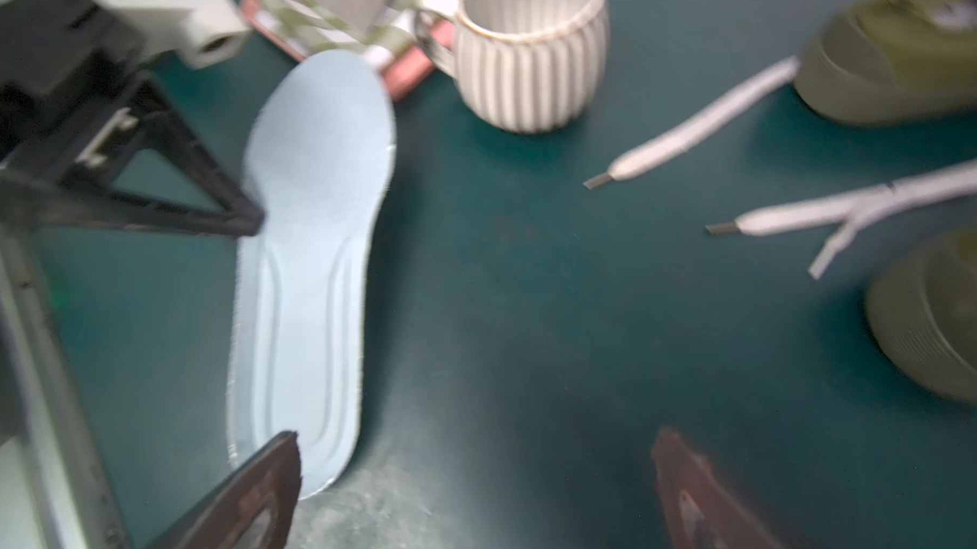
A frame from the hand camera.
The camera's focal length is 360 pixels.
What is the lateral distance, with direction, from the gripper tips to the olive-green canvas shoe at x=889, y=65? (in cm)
24.9 cm to the right

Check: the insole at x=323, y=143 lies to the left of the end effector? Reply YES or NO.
YES

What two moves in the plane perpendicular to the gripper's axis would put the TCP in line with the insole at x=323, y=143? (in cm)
9.4 cm to the left, then 4.1 cm up

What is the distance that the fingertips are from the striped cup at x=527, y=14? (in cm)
26.1 cm

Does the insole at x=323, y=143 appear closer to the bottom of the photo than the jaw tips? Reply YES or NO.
NO

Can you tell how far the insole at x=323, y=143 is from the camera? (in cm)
23.2 cm

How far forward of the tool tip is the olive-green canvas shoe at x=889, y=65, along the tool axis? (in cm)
17.6 cm

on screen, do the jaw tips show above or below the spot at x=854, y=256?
below

